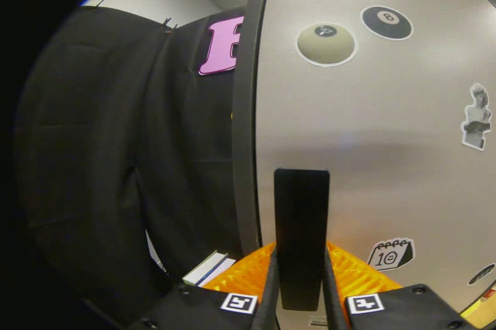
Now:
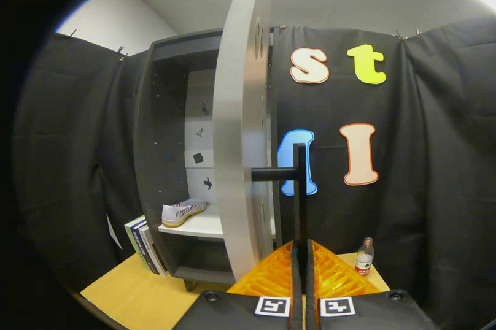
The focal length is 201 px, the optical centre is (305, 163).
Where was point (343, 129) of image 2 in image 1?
hidden
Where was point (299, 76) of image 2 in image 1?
hidden
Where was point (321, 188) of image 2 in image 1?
hidden
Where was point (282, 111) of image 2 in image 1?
hidden
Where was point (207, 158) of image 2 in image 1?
hidden
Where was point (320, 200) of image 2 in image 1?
hidden
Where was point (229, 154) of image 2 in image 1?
moved
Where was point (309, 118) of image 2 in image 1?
hidden
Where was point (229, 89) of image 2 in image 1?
moved
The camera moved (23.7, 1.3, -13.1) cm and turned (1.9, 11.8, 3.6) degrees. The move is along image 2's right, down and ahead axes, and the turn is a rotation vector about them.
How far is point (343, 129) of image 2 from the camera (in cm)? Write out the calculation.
Match in image 1: hidden, so can't triangulate
Estimated depth ~ 82.5 cm
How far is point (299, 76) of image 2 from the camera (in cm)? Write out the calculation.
Match in image 1: hidden, so can't triangulate
Estimated depth ~ 79.2 cm
